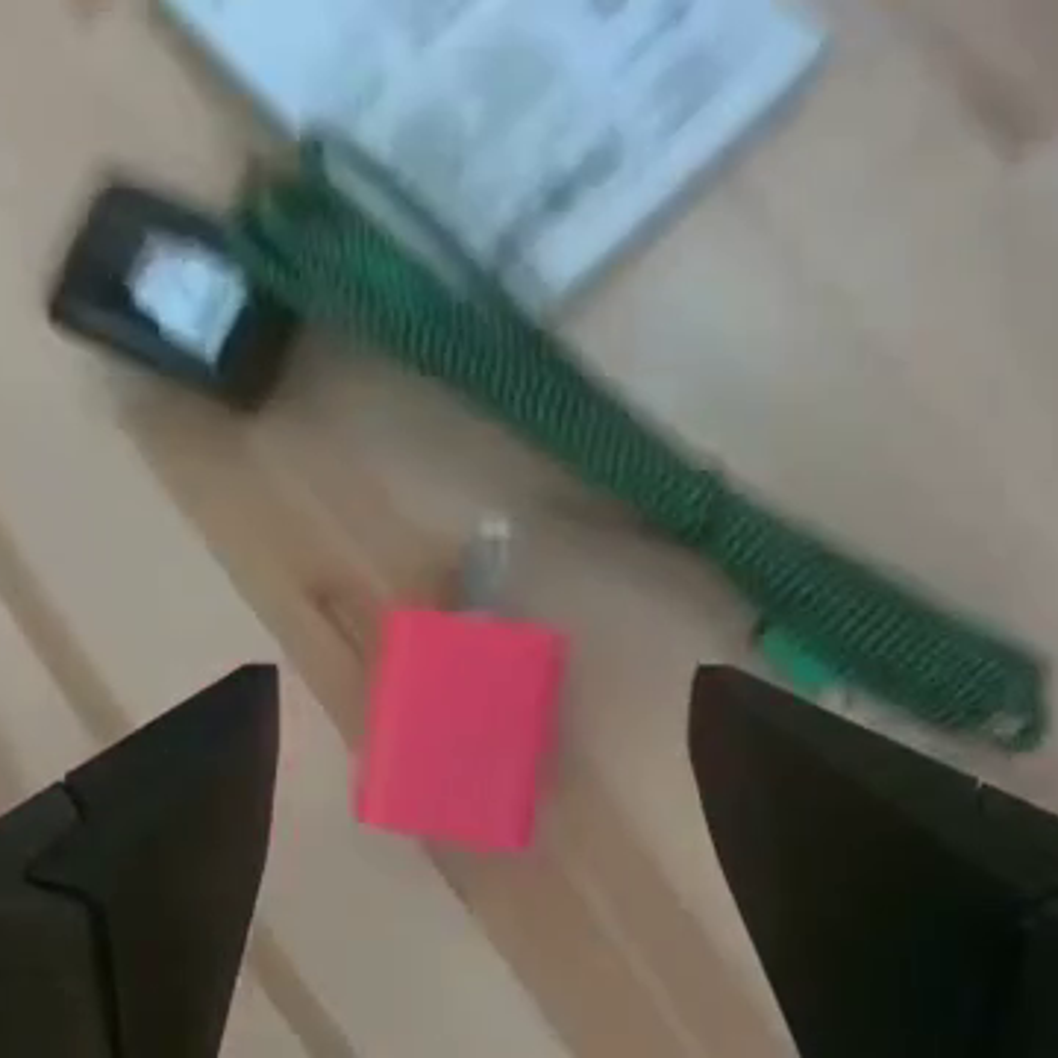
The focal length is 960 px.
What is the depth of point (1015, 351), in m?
0.19
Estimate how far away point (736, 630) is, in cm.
19.2
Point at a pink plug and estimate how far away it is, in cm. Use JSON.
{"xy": [468, 674], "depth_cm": 16.2}
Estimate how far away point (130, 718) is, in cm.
20.2
